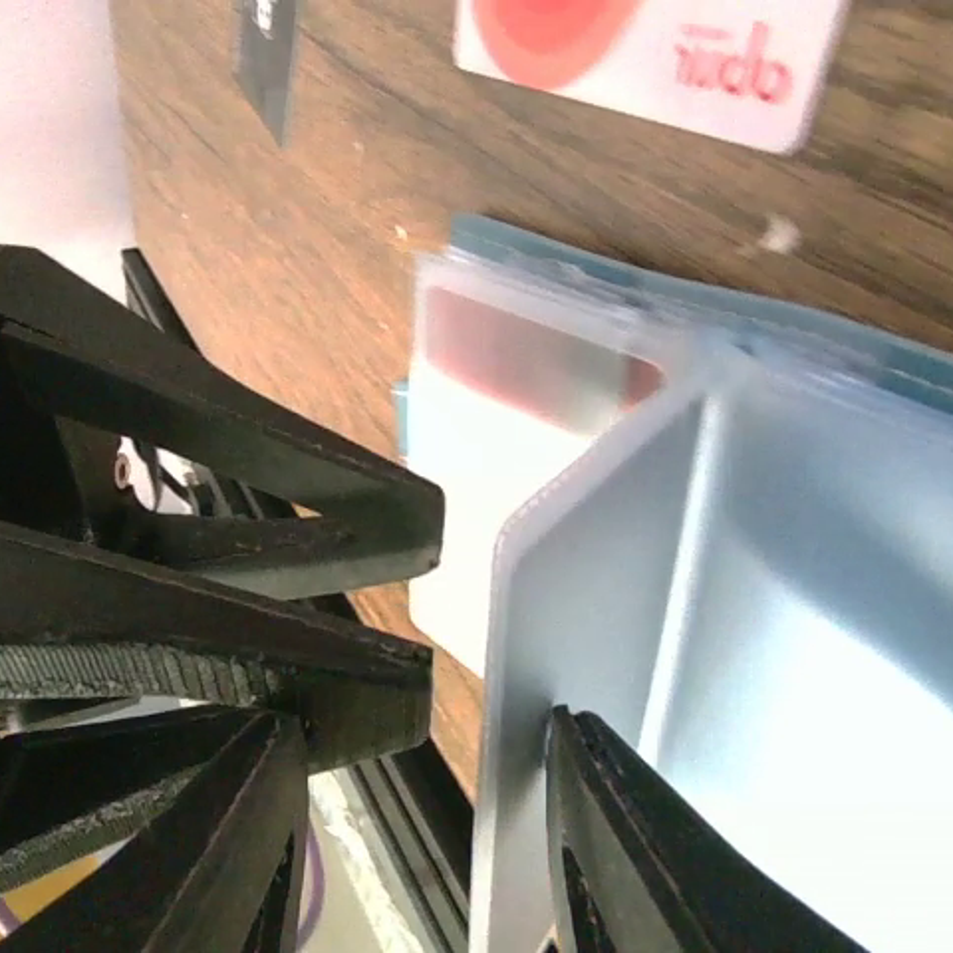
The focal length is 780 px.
Prompt: Would a camera move just long enough to touch the black card at column 267, row 34 be too short to touch the red VIP card at column 729, row 70?
Response: No

Prompt: In which direction, leftward or rightward from the camera, would a sideways sweep of the red VIP card at column 729, row 70 bring it into contact with the black card at column 267, row 34?
Response: Leftward

Prompt: Relative to the black card at column 267, row 34, is steering to the left a move away from or toward it?
Response: Toward

